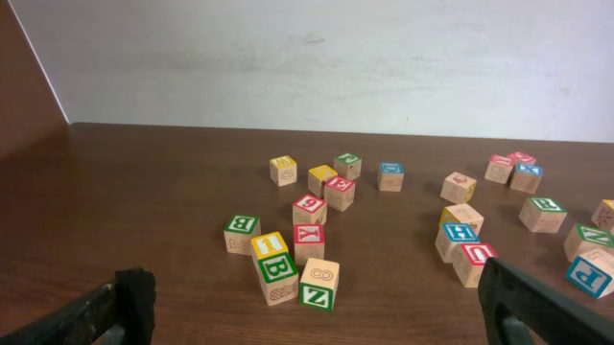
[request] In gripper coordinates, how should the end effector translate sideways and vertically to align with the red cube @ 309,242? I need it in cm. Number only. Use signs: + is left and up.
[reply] -0.2, -12.5
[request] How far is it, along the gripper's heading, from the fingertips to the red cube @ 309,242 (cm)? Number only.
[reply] 17.6
